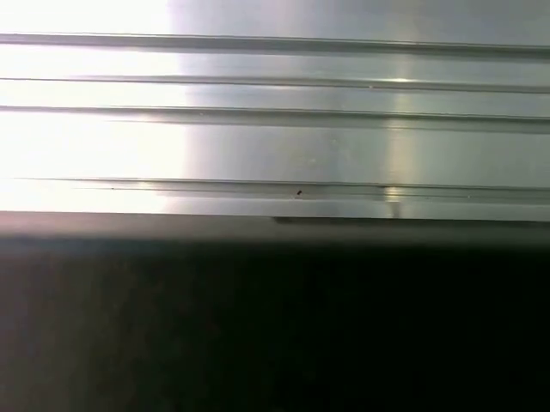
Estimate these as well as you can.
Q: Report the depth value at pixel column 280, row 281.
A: Around 16.3 centimeters
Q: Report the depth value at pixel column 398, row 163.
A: Around 19.2 centimeters
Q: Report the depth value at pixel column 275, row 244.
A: Around 16.4 centimeters
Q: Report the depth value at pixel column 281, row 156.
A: Around 19.3 centimeters
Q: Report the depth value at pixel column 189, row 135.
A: Around 19.2 centimeters
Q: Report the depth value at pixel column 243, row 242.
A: Around 16.4 centimeters
